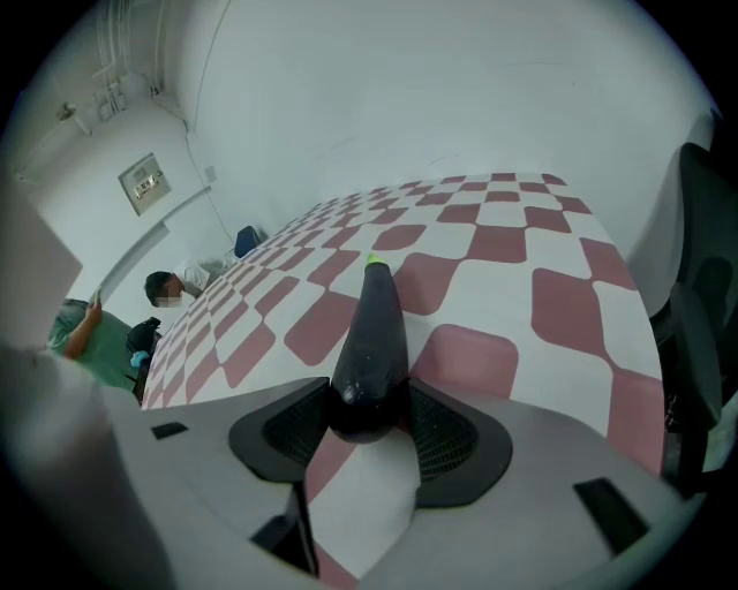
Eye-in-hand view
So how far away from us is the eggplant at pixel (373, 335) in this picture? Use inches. 4.2in
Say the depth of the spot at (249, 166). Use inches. 27.4in
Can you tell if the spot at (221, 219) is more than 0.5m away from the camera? yes
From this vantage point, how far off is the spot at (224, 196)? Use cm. 98.1cm
